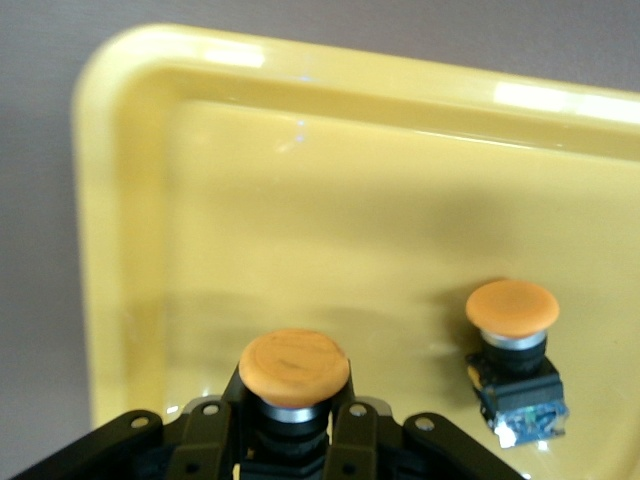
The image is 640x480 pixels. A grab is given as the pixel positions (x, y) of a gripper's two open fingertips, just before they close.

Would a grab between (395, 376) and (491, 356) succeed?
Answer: No

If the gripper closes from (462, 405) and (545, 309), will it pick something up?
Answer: No

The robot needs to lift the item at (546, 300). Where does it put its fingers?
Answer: [[446, 361], [556, 342]]

